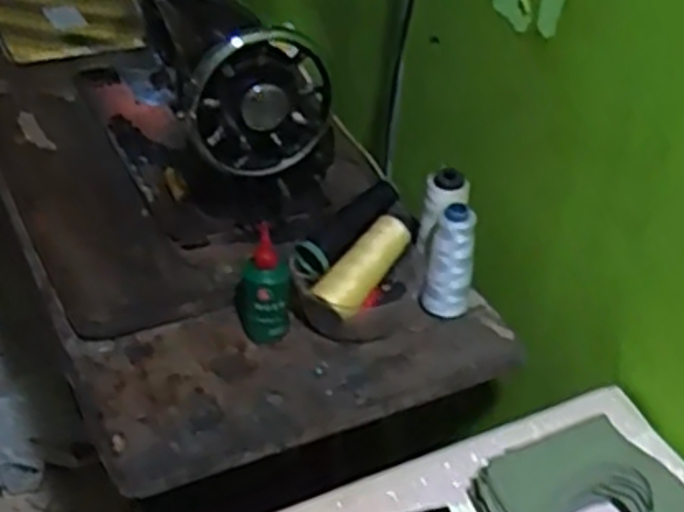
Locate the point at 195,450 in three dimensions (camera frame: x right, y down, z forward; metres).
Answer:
(-0.120, 0.160, 0.765)

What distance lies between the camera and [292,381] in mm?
823

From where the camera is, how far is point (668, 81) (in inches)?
27.85

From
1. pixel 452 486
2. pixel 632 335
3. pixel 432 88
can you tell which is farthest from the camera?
pixel 432 88

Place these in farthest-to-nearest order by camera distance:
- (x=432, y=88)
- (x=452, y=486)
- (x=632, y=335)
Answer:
(x=432, y=88)
(x=632, y=335)
(x=452, y=486)

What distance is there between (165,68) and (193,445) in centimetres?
53.0

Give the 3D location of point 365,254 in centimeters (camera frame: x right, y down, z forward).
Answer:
(2.2, 0.0, 84.7)

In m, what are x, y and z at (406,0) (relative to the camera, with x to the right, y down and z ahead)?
(0.065, -0.248, 0.948)

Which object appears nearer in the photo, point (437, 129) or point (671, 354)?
point (671, 354)

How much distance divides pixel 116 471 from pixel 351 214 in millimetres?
317

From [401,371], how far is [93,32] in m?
0.706

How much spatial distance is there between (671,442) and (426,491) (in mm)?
222

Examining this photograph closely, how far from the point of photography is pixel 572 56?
800mm

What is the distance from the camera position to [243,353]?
842 mm

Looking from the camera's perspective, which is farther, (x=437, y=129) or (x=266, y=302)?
(x=437, y=129)

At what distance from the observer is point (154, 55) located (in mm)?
1131

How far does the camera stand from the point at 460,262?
2.781 ft

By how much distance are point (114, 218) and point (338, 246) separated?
244 millimetres

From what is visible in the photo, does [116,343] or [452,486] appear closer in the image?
[452,486]

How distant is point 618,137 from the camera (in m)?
0.777

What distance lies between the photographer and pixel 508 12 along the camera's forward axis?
0.825 m

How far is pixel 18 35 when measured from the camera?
1272mm

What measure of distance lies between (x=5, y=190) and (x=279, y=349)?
369 mm
